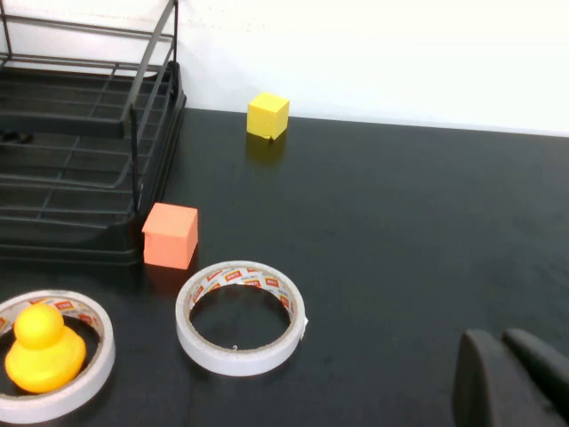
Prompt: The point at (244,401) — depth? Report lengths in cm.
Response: 34.9 cm

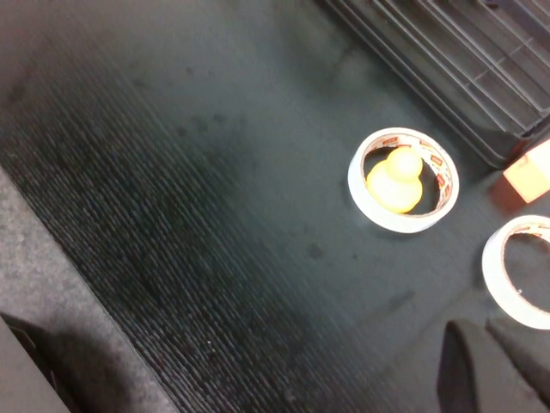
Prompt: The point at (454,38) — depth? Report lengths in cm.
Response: 53.0 cm

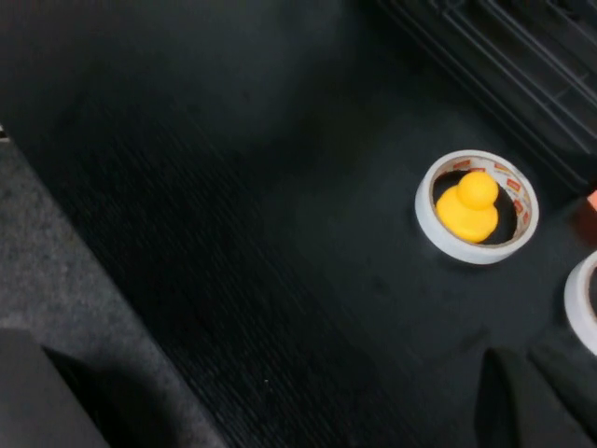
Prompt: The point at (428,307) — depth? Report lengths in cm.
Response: 42.2 cm

